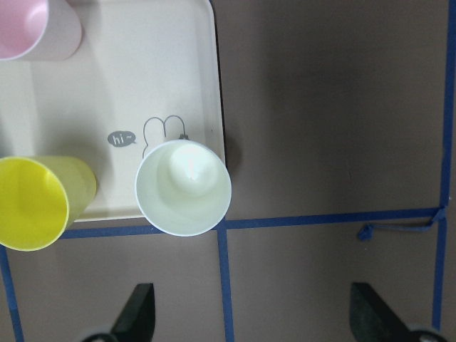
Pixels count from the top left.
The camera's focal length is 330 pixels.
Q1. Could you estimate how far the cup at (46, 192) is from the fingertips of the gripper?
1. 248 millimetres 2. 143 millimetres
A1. 1.

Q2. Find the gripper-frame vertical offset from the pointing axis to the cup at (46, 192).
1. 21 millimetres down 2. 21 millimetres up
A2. 2.

